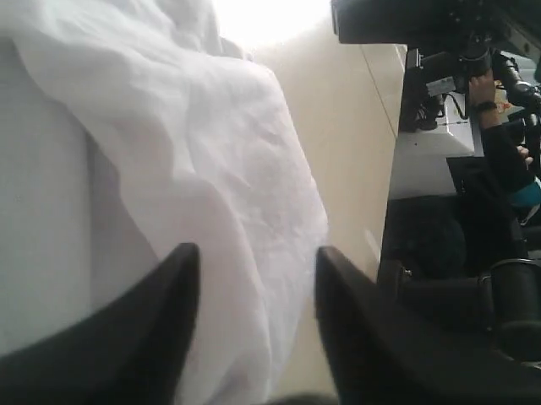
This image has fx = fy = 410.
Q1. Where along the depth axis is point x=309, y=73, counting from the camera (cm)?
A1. That's 47.3 centimetres.

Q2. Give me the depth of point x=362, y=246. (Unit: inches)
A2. Approximately 20.0 inches.

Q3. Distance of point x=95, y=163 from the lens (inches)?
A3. 8.2 inches from the camera.

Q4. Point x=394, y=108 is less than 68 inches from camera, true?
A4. Yes.

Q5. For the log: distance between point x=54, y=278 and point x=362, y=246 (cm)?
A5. Close to 38.9 centimetres.

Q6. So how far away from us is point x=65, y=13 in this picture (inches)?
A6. Around 7.1 inches.

